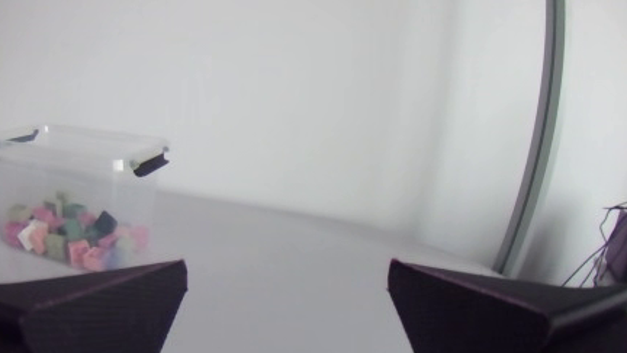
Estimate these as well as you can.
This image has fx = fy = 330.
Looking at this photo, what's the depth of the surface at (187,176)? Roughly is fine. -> Around 79 centimetres.
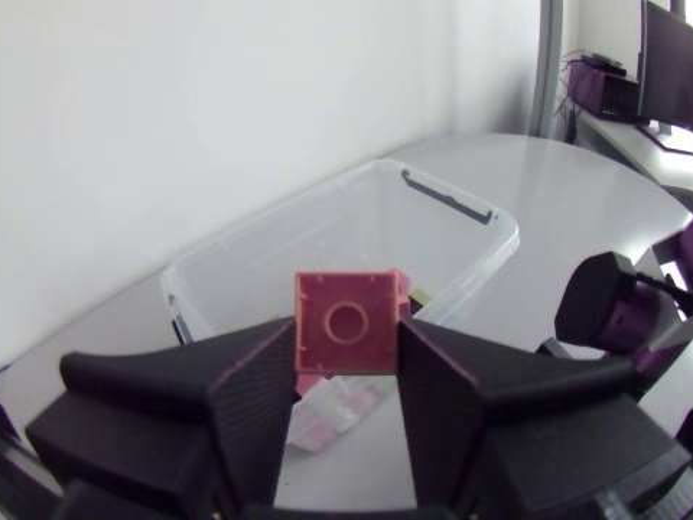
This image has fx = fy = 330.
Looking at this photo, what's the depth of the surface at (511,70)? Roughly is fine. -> Around 97 centimetres.
